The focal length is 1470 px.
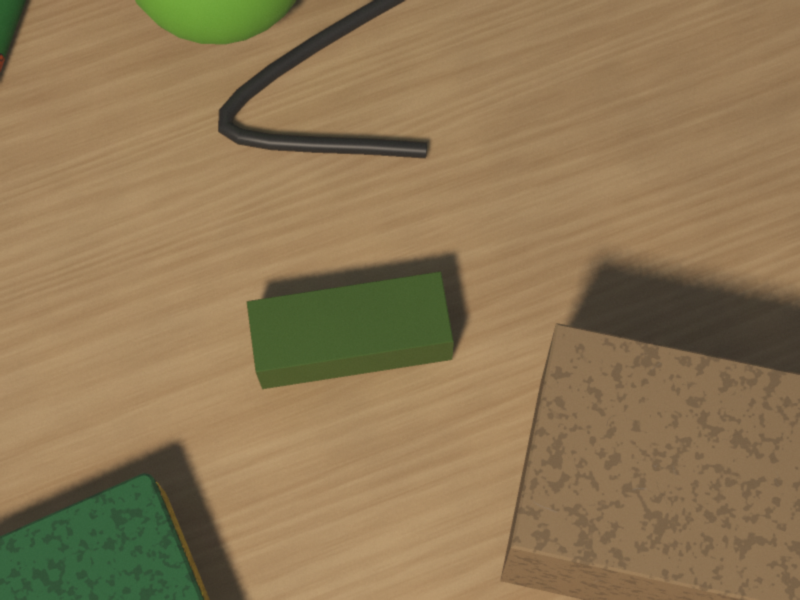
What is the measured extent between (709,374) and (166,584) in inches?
7.04

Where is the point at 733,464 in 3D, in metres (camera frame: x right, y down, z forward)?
(0.097, 0.048, 0.427)

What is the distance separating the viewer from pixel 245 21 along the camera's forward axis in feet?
1.684

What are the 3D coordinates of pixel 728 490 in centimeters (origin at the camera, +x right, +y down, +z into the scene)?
(9.5, 5.5, 42.4)

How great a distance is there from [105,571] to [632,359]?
17.6 cm

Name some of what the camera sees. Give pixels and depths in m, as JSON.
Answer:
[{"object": "block", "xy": [350, 330], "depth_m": 0.489}]

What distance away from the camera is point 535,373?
0.505 meters

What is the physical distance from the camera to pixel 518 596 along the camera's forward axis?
48.0 centimetres

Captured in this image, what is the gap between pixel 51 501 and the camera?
49.3 centimetres

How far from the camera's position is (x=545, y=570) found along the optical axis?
17.44 inches

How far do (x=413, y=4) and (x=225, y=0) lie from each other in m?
0.083

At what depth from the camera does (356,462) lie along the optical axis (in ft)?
1.628

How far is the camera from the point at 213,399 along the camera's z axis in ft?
1.654

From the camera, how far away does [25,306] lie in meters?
0.517

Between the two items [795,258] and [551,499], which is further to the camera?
[795,258]

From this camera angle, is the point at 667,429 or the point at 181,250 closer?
the point at 667,429

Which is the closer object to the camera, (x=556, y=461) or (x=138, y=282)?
(x=556, y=461)

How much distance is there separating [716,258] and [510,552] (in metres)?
0.149
